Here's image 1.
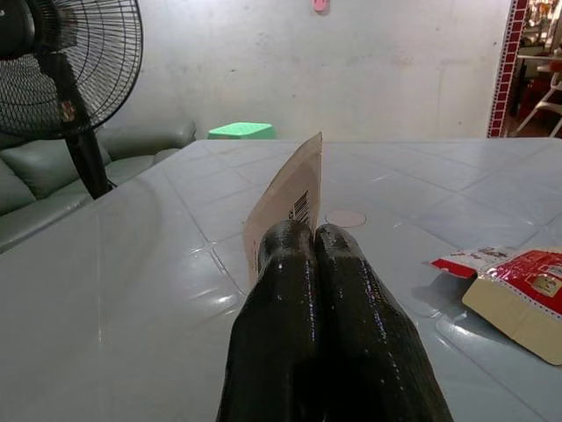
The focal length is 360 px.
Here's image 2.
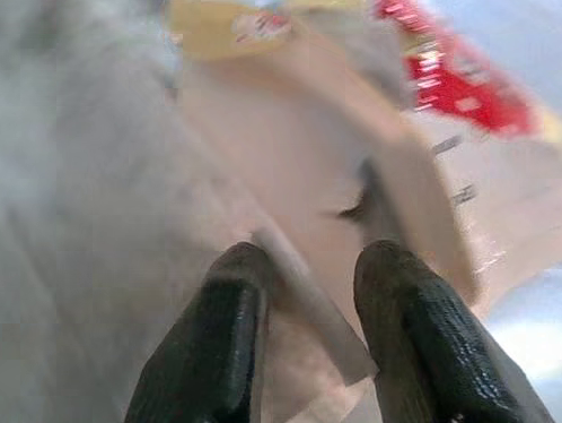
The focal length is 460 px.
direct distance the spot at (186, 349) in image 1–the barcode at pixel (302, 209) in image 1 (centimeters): 18
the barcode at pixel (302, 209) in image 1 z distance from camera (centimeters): 13
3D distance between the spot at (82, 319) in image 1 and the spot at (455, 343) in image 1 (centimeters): 29
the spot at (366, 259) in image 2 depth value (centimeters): 9
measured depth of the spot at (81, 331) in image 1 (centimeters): 28
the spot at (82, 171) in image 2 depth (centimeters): 11
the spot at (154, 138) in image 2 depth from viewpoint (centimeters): 12
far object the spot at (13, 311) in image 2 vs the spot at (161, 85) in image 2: spot at (161, 85) in image 2
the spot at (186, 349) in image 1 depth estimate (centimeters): 26
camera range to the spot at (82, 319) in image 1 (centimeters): 30
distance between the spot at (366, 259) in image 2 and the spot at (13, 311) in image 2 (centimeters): 7
